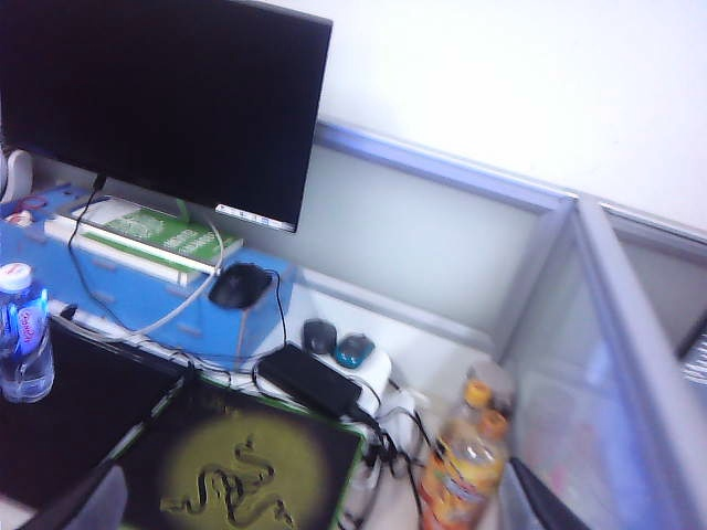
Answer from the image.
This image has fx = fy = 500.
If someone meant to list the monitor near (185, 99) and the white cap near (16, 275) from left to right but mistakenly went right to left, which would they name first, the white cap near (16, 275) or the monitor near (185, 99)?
the monitor
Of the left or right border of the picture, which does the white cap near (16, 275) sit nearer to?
left
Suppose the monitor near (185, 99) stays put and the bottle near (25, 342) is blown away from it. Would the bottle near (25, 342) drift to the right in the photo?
no
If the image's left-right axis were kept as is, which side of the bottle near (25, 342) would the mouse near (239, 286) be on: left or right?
right
